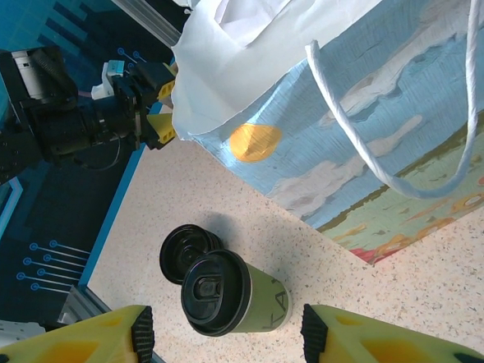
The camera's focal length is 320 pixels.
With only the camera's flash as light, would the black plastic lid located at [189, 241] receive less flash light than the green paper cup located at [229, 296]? Yes
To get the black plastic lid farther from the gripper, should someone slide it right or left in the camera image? Left
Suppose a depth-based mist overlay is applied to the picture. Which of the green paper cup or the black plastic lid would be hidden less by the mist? The green paper cup
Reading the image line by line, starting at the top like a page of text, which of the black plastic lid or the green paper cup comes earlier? The black plastic lid
